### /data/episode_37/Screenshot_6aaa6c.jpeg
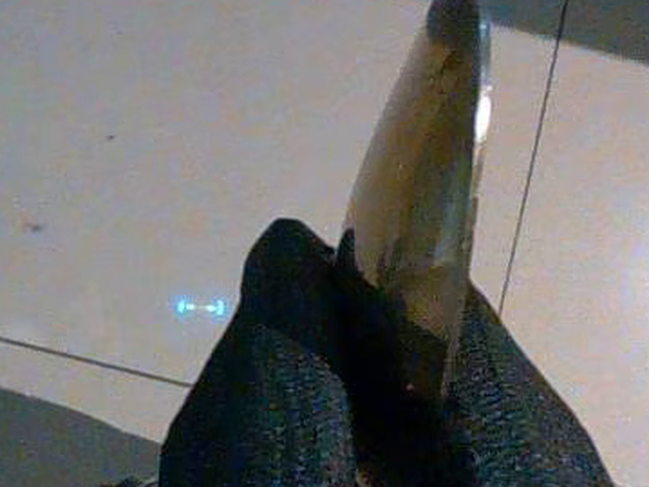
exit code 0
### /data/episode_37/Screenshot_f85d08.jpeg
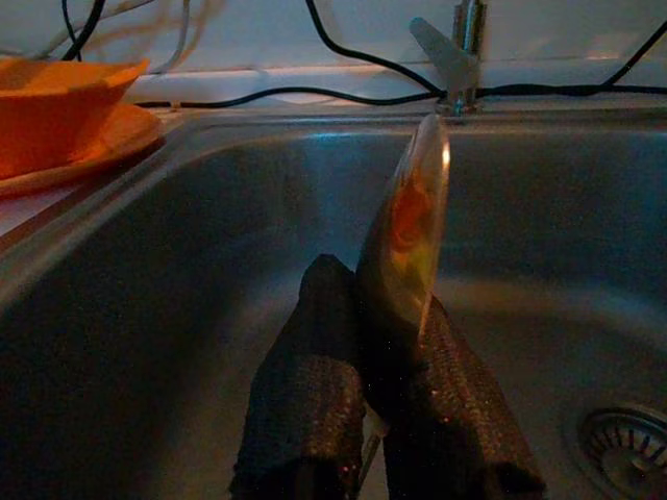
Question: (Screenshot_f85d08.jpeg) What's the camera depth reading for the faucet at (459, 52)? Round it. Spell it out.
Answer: Thirty-four centimetres

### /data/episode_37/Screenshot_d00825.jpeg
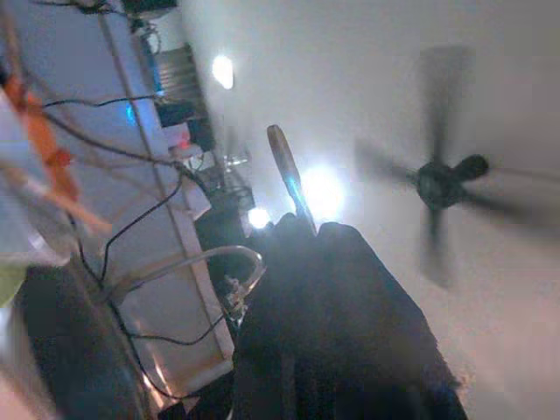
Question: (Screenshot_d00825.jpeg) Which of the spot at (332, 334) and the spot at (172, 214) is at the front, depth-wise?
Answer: The spot at (332, 334)

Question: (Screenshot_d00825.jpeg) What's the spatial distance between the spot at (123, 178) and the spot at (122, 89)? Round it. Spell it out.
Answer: Sixteen centimetres

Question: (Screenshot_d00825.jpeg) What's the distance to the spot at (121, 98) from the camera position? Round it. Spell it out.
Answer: Sixty-two centimetres

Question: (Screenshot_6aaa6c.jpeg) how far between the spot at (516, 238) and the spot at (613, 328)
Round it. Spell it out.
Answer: Eleven centimetres

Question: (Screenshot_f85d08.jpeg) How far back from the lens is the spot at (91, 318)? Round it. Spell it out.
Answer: Twenty-one centimetres

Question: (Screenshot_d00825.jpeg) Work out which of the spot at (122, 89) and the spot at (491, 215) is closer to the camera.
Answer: The spot at (491, 215)

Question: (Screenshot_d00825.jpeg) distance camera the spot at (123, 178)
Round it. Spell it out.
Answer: Sixty-seven centimetres

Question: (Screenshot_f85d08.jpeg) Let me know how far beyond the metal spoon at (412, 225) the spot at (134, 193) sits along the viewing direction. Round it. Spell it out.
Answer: Twenty centimetres

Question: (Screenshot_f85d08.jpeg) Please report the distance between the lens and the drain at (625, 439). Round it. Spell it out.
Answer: Thirty centimetres

